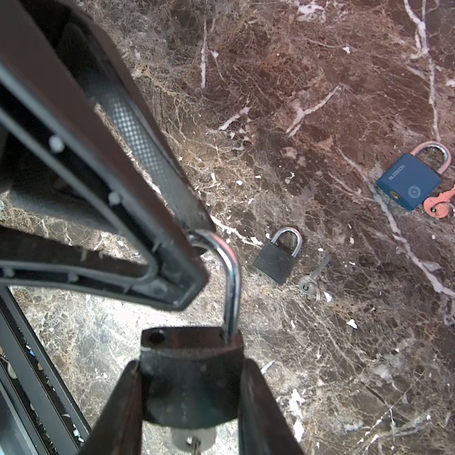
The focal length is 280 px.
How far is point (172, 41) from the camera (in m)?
0.35
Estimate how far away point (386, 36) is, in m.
0.29
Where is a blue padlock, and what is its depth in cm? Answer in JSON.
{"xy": [409, 180], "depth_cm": 24.9}
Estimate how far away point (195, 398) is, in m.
0.08
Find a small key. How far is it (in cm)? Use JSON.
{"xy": [439, 211], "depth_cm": 24.9}
